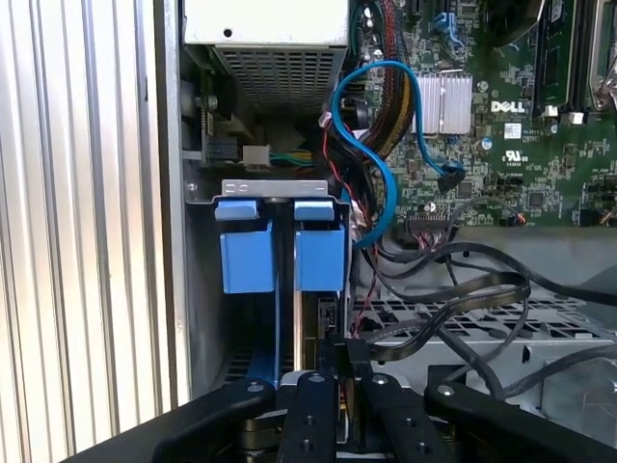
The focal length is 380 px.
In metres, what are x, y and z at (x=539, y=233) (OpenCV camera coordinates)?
(0.191, -0.002, 0.314)

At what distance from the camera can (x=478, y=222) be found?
300 millimetres

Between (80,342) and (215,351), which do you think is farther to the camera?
(80,342)

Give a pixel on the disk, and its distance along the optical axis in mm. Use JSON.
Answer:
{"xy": [281, 255], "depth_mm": 174}

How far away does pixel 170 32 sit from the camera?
139 mm

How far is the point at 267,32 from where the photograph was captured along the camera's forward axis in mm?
142

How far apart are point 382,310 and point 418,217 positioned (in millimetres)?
77

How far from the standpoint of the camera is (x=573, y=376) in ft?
0.673

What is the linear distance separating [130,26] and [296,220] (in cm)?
24.8

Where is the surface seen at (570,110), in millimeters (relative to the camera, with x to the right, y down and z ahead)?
(190, -92, 274)

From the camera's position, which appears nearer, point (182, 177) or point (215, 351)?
point (182, 177)

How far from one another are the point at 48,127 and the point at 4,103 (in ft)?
0.123

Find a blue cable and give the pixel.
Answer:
(385,174)

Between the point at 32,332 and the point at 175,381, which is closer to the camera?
the point at 175,381

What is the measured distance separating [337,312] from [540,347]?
0.468 feet

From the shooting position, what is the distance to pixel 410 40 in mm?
280

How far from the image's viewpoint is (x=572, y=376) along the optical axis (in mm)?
206

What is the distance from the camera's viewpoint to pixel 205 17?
0.464 feet

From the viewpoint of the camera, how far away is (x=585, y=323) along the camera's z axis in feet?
0.840
